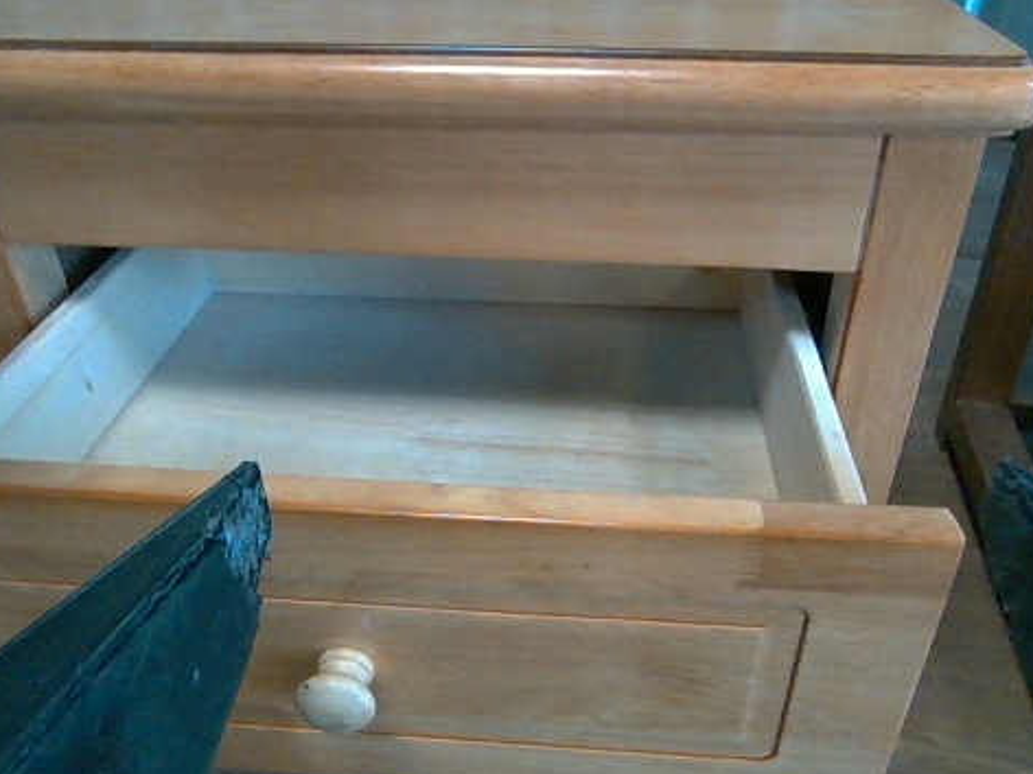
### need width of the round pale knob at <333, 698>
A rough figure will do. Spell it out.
twenty-three millimetres

